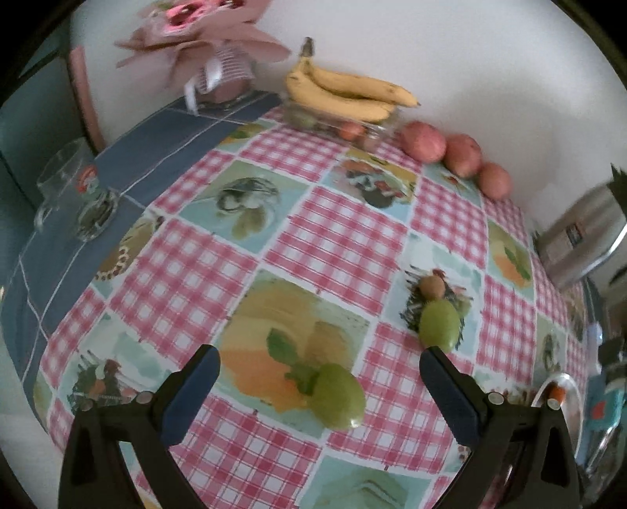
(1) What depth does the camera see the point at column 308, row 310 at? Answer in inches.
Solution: Around 8.3 inches
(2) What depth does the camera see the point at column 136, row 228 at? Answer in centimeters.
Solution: Around 22.0 centimeters
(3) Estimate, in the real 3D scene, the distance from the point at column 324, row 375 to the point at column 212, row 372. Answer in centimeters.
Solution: Around 9.4 centimeters
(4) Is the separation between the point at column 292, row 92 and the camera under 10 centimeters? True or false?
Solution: False
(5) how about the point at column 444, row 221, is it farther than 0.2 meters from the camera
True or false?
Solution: True
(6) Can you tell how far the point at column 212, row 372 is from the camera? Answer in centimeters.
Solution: Around 9.1 centimeters
